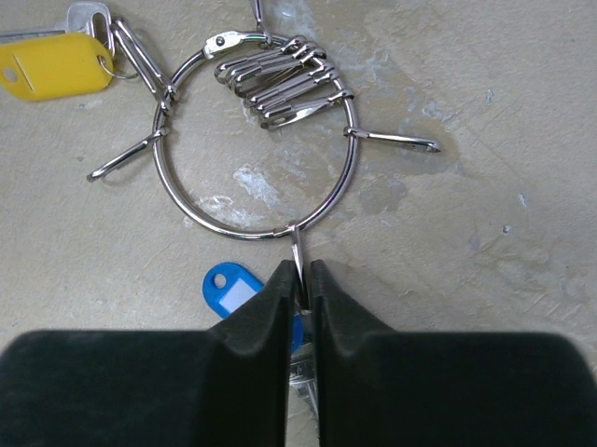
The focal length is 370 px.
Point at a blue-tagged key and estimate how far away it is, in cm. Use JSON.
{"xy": [237, 286], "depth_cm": 15.4}
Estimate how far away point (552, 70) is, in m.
0.144
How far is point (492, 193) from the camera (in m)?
0.148
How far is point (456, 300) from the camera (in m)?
0.151
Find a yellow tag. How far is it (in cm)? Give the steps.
Location: (59, 65)
Edges: (51, 37), (60, 95)
Apparent size = sqrt((60 - 51)**2 + (95 - 37)**2) = 59 px
True size ~ 2.2 cm
Distance from the camera = focal length * true size / apparent size = 370 * 2.2 / 59 = 13.8 cm
